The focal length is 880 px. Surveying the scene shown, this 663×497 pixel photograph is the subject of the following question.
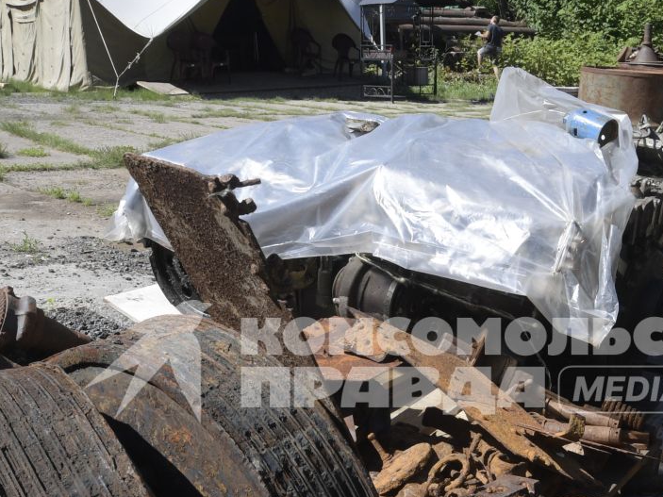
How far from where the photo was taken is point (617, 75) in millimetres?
7206

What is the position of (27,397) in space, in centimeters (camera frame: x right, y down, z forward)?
(-64, 33, 195)

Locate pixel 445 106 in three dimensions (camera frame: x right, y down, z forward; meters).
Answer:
(2.35, -2.80, 18.10)

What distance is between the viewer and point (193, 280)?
404 cm

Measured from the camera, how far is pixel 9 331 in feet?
11.0

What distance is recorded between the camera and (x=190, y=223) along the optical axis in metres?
3.80

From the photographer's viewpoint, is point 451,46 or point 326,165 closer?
point 326,165

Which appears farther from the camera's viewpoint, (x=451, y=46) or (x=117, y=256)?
(x=451, y=46)

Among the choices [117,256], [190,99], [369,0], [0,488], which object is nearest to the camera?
[0,488]

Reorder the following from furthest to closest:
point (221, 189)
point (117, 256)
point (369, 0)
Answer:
point (369, 0) > point (117, 256) > point (221, 189)

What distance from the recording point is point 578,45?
75.1 ft

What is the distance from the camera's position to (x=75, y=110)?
1601cm

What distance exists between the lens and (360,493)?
6.51ft

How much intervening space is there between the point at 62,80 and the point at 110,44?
125 centimetres

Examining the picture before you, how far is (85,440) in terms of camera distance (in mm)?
1838

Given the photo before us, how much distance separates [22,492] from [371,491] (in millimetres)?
750

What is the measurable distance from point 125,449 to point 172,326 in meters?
0.46

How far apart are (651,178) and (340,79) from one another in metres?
18.4

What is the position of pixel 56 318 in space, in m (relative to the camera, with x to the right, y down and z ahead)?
(-1.60, 0.44, 5.44)

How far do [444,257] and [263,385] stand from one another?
173 cm

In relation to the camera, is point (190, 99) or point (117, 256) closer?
point (117, 256)

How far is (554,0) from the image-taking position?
2920 centimetres

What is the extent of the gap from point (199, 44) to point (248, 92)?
4.58 ft
